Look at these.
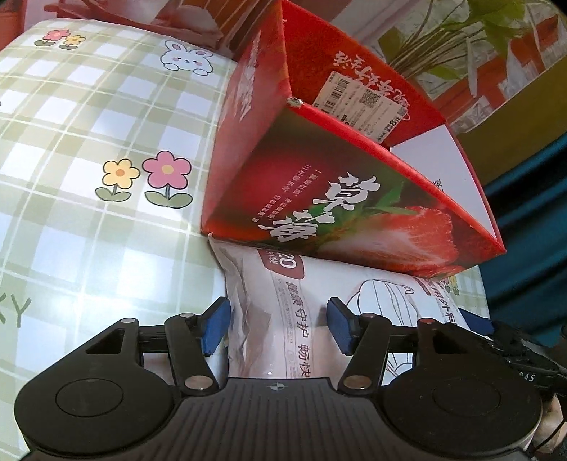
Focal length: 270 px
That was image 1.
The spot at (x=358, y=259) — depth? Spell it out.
Twenty-one centimetres
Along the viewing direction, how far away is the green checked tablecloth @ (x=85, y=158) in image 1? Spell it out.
Fifteen centimetres
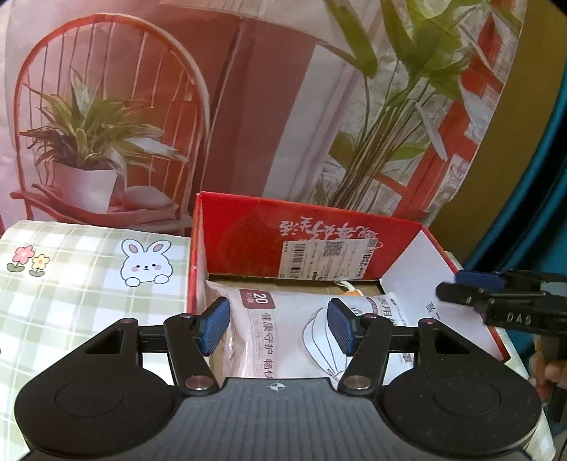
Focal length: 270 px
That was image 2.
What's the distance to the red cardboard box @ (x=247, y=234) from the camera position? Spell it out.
Twenty-nine centimetres
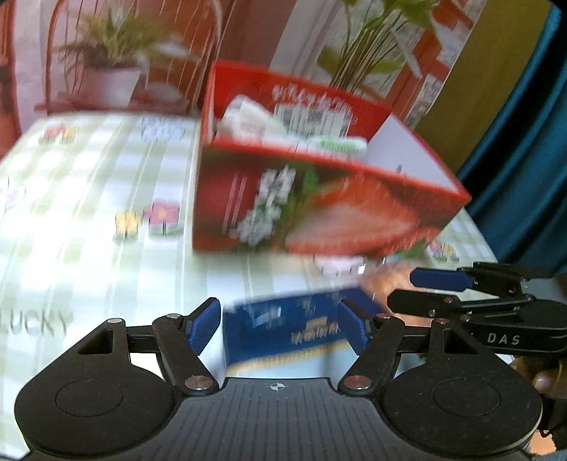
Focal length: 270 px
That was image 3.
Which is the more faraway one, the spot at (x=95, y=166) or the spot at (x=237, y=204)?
The spot at (x=95, y=166)
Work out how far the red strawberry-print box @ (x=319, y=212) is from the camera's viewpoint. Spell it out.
Twenty-four centimetres
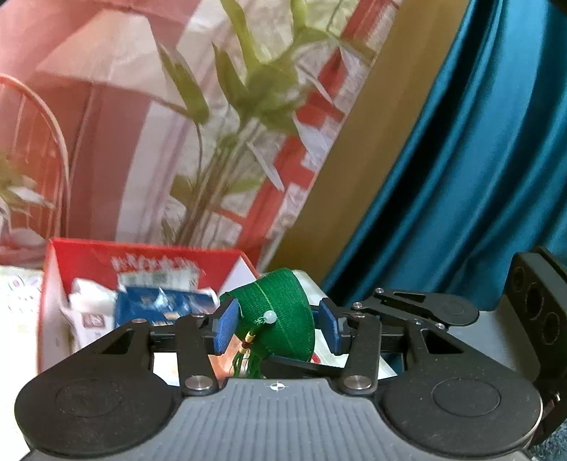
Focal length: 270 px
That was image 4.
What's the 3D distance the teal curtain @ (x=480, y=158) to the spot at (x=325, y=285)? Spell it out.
Sixty-three centimetres
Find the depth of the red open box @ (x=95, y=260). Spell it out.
Twenty-nine centimetres
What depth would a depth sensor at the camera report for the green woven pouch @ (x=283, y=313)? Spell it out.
Fourteen centimetres
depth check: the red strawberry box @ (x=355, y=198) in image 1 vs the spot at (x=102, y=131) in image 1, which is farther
The spot at (x=102, y=131) in image 1
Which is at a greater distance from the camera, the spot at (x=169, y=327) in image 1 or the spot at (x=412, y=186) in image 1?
The spot at (x=412, y=186) in image 1
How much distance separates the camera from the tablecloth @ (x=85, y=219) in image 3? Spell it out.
Twenty-three centimetres
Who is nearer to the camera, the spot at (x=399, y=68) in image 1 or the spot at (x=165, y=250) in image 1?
The spot at (x=165, y=250) in image 1
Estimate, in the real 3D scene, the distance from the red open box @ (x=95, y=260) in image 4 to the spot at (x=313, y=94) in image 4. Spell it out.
Forty-eight centimetres
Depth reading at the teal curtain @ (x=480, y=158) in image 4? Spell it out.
Fifty-two centimetres
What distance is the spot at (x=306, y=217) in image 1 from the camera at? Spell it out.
Sixteen centimetres
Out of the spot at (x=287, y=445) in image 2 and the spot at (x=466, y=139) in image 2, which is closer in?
The spot at (x=287, y=445) in image 2
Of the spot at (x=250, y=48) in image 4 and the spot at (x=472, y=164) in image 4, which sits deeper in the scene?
The spot at (x=472, y=164) in image 4
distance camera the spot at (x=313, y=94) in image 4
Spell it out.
Forty-eight centimetres
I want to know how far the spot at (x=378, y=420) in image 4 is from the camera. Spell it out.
Four centimetres
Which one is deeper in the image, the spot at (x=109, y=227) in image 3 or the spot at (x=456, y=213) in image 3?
The spot at (x=456, y=213) in image 3
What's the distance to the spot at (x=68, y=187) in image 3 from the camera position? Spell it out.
Twenty-five centimetres
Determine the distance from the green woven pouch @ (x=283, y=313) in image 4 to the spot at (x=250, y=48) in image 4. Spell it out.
Forty-three centimetres
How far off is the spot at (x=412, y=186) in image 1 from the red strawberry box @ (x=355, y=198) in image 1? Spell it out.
Three centimetres
